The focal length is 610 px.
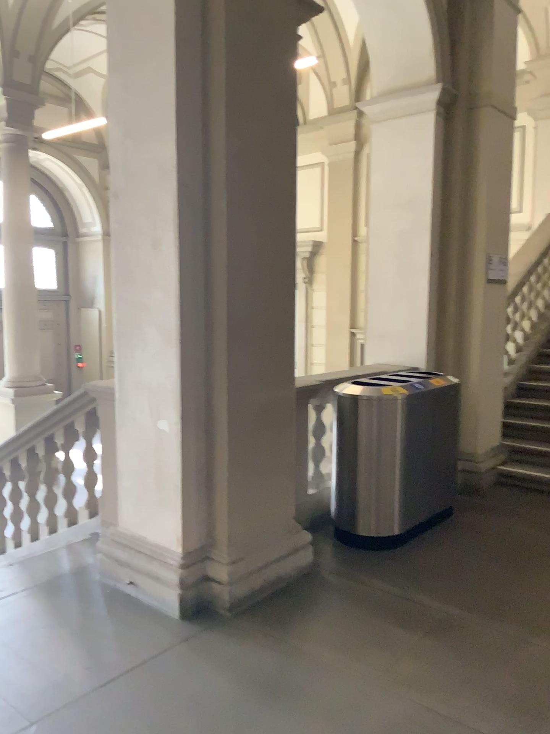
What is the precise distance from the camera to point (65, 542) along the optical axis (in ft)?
12.8

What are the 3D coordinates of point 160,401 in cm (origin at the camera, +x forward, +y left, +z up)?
(309, 58, -22)

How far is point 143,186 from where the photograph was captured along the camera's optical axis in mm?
3049

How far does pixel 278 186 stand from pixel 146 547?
204 centimetres

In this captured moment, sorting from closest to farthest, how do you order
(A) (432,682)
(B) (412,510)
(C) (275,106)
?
(A) (432,682) < (C) (275,106) < (B) (412,510)

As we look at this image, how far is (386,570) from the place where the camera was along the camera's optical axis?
351cm

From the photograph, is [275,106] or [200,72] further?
[275,106]

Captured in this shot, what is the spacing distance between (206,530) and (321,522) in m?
1.32

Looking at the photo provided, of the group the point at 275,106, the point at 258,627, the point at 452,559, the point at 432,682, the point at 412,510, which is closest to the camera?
the point at 432,682

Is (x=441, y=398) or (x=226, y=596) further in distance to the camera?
(x=441, y=398)

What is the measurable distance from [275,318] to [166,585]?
1.47 meters

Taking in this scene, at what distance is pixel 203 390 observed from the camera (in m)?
3.11

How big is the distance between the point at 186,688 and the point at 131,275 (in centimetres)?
196

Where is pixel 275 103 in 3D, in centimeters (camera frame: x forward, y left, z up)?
(317, -1, 133)

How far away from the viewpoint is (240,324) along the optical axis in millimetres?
3143

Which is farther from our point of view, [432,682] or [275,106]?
[275,106]

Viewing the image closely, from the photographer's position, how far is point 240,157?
305 centimetres

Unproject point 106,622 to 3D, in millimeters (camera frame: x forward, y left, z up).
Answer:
(2932, 809, -1268)

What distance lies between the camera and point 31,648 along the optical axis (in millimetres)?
2703

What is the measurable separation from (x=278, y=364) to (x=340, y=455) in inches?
45.0

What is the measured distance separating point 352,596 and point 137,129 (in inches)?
104

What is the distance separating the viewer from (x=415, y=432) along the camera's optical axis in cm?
388

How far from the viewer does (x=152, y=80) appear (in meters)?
2.95
